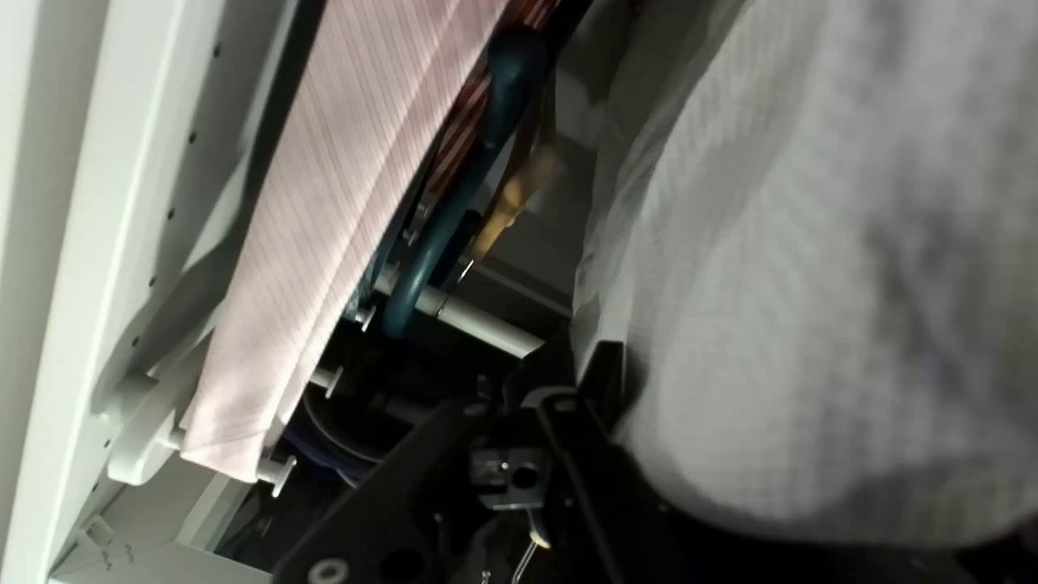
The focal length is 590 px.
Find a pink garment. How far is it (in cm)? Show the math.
Location: (398, 47)
Edge pixels: (265, 186), (377, 245)
Size in the image = sqrt((377 - 265)^2 + (245 - 186)^2) = 127 px
True size ≈ 3.1 cm
Distance = focal length * true size / size in the image = 590 * 3.1 / 127 = 14.4 cm
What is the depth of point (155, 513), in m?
0.31
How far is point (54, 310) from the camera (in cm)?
15.7
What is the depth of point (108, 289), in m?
0.15
